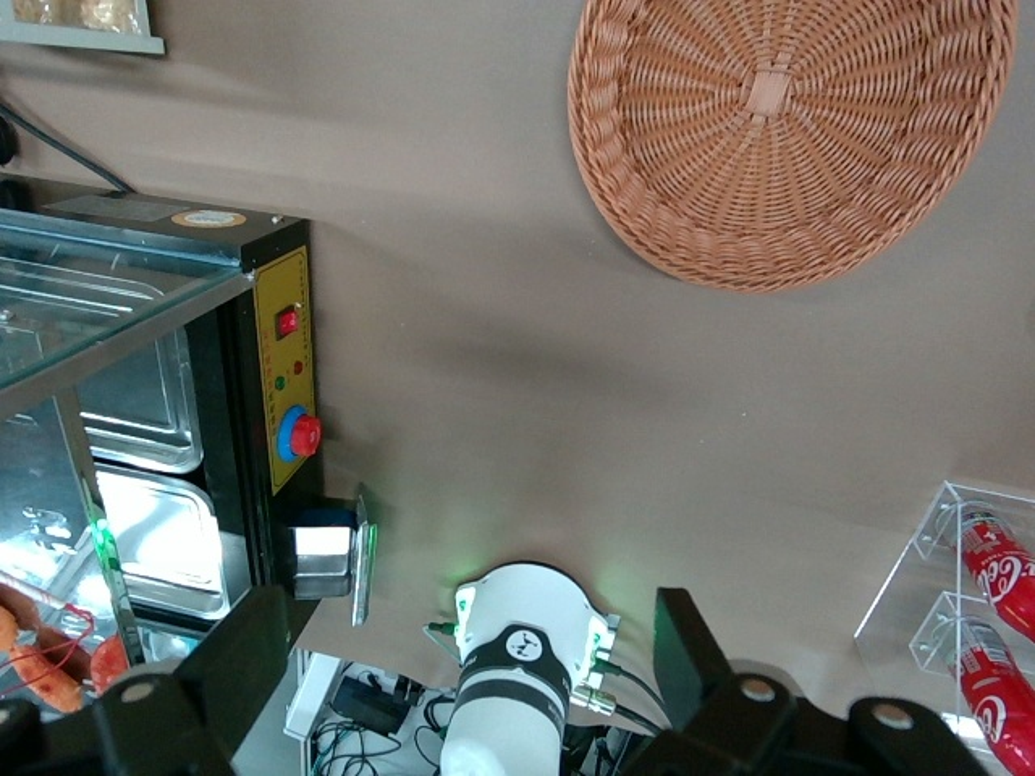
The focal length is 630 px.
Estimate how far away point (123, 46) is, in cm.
51.2
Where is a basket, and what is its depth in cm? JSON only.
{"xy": [777, 138], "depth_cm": 49.5}
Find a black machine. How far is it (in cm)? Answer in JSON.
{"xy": [274, 404], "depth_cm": 58.6}
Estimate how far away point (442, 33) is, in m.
0.507
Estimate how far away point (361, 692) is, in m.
1.830
